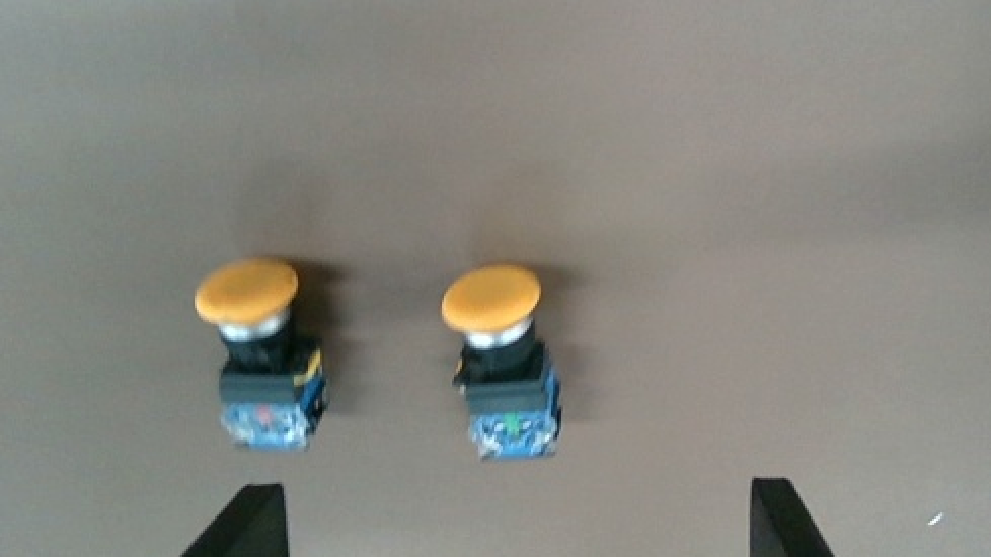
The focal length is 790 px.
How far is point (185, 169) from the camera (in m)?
0.315
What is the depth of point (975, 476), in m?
0.359
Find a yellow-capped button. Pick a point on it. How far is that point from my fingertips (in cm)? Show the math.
Where the fingertips would meet: at (524, 498), depth ≈ 16.4 cm
Yellow-capped button: at (489, 298), depth ≈ 30.6 cm
Forward = object depth − fingertip depth = 30.6 − 16.4 = 14.2 cm
Right of the fingertips ≈ -2.3 cm
Down from the fingertips ≈ -2.4 cm
Straight-line distance = √(forward² + right² + down²) = √(14.2² + (-2.3)² + (-2.4)²) = 14.6 cm
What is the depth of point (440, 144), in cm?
30.6
